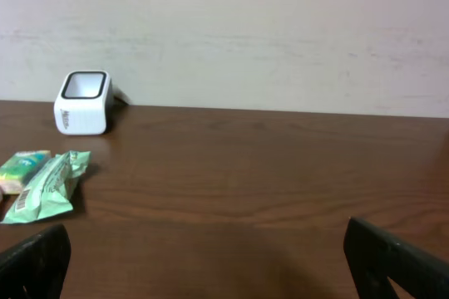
Question: Determine whether the green packet @ (42, 200) is positioned to the right of the gripper in the frame.
A: No B: Yes
Answer: A

Question: Tool tip moves 9.8 centimetres along its heading. Still short of the green packet @ (42, 200) afterwards?
A: No B: Yes
Answer: B

